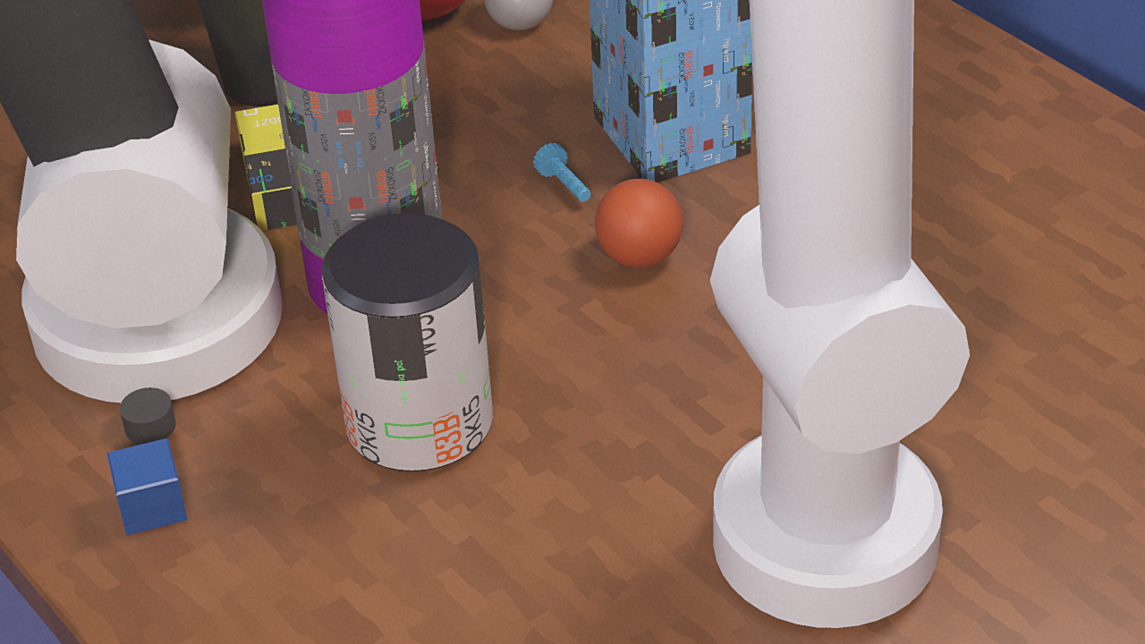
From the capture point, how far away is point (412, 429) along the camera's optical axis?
1069 millimetres

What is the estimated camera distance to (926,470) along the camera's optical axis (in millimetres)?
1033

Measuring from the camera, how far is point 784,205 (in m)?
0.88

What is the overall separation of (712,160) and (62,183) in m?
0.39

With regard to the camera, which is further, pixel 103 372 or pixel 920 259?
pixel 920 259

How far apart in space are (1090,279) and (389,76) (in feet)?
1.28

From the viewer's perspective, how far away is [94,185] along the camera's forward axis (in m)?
1.05

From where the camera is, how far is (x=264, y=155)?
1.24 m

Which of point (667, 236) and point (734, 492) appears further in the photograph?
point (667, 236)

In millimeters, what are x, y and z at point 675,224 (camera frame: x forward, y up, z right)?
(1178, 51, 55)

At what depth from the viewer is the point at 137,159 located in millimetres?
1055

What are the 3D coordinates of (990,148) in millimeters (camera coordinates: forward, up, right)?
(1265, 98, 238)

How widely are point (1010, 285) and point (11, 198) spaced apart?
0.56m

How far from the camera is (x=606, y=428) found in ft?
3.64

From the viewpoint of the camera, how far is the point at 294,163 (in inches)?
44.22

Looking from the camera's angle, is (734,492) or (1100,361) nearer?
(734,492)

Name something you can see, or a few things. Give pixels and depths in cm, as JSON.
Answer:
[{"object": "block", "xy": [147, 487], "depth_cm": 105.3}, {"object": "bolt", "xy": [555, 165], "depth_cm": 125.0}]

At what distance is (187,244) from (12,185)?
0.791ft
